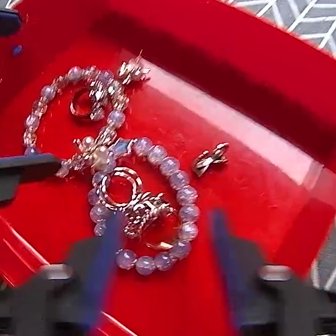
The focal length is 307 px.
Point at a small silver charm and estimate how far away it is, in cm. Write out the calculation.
Position in the image: (210, 158)
Opposite edges: (192, 170), (227, 151)
Size in the image = √((227 − 192)² + (170 − 151)²) = 40 px
Actual size ≈ 2.2 cm
Depth = focal length × actual size ÷ size in the image = 307 × 2.2 ÷ 40 = 16.9 cm
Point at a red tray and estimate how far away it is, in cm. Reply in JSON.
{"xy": [264, 52], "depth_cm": 16.7}
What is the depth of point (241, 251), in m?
0.090
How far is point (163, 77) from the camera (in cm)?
19.8
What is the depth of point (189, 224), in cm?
14.9
